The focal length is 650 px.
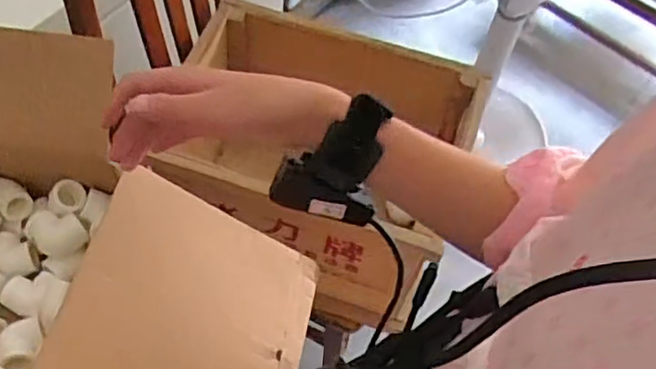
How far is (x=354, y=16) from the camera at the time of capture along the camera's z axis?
1871 millimetres

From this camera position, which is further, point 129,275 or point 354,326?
point 354,326

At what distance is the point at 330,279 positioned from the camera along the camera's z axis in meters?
0.889

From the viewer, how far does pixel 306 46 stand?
916mm

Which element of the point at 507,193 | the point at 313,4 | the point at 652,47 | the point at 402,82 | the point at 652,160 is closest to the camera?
the point at 652,160

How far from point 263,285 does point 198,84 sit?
26.2 centimetres

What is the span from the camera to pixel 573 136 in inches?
66.02

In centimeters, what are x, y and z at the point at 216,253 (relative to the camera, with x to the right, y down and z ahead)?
(-10.5, 6.4, 58.7)

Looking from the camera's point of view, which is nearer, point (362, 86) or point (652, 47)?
point (362, 86)

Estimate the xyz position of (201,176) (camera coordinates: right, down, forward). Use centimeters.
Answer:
(-15.4, -0.9, 77.0)

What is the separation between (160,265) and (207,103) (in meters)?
0.214

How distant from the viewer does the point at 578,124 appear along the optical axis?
1696 millimetres

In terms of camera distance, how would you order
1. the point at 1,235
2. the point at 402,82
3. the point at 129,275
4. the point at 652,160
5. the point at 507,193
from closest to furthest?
the point at 652,160
the point at 507,193
the point at 129,275
the point at 1,235
the point at 402,82

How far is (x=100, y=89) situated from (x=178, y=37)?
459 millimetres

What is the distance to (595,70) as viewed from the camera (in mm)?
1759

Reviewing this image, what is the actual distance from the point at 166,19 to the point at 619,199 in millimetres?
804

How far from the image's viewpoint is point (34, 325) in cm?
56.4

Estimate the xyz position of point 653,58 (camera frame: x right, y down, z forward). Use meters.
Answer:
(0.798, -0.305, 1.774)

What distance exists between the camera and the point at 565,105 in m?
1.712

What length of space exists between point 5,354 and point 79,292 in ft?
0.405

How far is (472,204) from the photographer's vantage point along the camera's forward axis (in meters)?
0.400

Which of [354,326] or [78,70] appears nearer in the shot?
[78,70]
